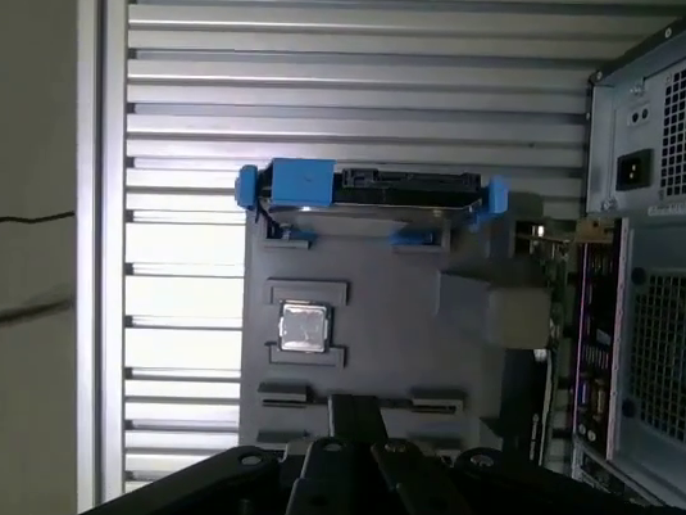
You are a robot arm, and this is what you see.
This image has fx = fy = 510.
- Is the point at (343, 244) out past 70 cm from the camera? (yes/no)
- no
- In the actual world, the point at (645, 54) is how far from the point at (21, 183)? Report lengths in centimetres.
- Straight line: 122.9 cm.
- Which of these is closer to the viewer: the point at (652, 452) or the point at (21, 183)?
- the point at (652, 452)
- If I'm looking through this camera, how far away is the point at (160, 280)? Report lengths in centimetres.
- Maybe 37.2 cm.
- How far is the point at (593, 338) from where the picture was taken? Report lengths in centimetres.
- 35.7 cm, roughly.
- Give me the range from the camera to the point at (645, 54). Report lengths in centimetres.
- 31.7 cm.
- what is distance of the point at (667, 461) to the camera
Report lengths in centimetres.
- Looks like 28.0 cm.
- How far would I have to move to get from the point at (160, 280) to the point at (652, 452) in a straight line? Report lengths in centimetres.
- approx 33.6 cm
